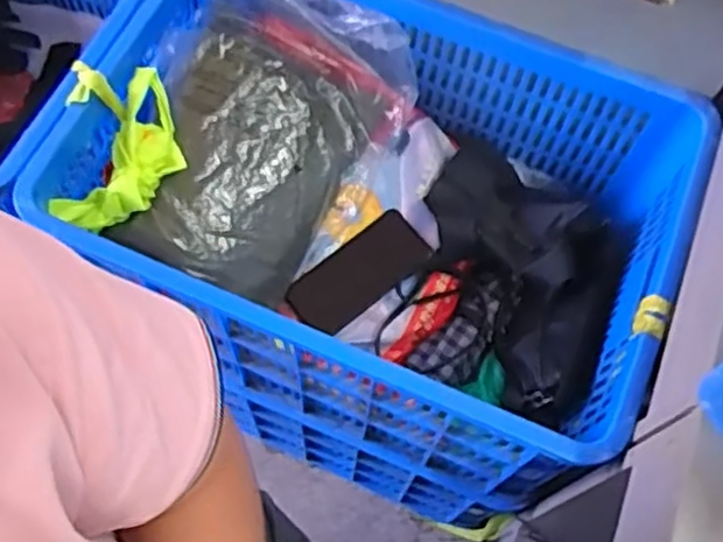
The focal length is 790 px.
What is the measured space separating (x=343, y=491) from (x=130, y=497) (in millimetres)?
919

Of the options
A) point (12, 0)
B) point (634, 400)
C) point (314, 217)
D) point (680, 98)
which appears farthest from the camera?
point (12, 0)

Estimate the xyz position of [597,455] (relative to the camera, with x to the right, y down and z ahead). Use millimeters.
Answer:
(198, 154, 660)

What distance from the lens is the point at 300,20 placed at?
89.9 cm

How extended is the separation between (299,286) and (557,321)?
292mm

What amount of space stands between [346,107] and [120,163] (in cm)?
26.4

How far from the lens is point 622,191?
960 mm

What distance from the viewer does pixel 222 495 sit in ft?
1.356

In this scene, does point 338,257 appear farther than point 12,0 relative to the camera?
No

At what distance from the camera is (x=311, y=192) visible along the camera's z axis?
34.90 inches

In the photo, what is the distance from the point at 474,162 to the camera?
931 mm

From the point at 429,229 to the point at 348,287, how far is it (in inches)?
4.68

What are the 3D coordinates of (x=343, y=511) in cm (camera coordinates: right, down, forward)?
(-2.7, 36.5, 119.6)

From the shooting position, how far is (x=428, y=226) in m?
0.928

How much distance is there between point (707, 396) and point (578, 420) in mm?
257

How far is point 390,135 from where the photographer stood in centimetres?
92.4

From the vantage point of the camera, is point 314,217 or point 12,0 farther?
point 12,0

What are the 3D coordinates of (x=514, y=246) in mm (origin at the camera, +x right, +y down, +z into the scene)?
(173, -28, 891)

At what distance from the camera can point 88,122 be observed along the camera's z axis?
801mm

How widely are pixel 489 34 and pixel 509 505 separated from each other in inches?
21.24

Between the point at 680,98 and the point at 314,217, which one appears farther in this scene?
the point at 314,217

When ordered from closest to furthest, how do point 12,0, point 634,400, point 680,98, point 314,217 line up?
point 634,400 < point 680,98 < point 314,217 < point 12,0

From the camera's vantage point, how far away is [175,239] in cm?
82.1
